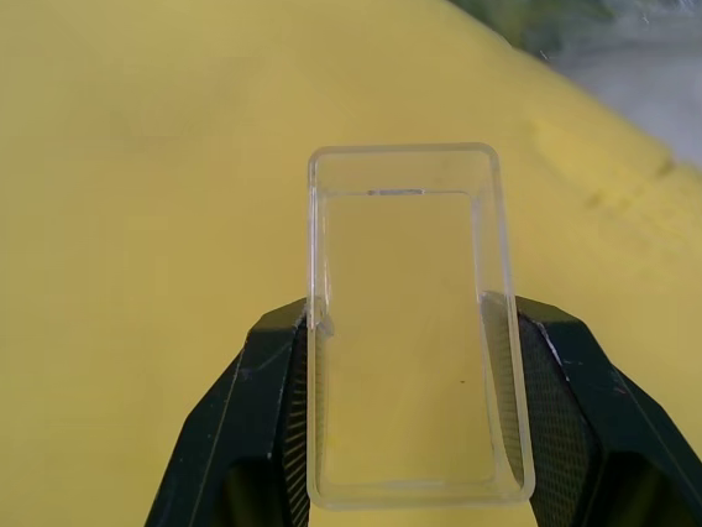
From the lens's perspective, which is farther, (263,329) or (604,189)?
(604,189)

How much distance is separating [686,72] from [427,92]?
11.7 centimetres

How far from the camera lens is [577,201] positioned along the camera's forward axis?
15.9 centimetres

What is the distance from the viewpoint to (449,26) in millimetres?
188

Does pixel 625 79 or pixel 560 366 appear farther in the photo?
pixel 625 79

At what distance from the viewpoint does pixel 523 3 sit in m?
0.17

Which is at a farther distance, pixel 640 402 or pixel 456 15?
pixel 456 15

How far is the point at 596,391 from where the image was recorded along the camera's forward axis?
0.06 meters

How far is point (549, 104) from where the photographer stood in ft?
0.57

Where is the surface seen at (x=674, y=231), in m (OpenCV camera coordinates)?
(0.105, -0.010, 0.154)

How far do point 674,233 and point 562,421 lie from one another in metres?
0.12

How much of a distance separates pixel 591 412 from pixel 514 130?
13.0cm

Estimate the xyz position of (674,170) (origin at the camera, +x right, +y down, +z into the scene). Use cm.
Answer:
(11.0, -3.2, 16.2)

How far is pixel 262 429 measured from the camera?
2.43 inches

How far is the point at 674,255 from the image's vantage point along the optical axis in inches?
5.94

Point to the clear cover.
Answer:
(412,337)

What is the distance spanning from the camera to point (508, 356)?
0.08 metres
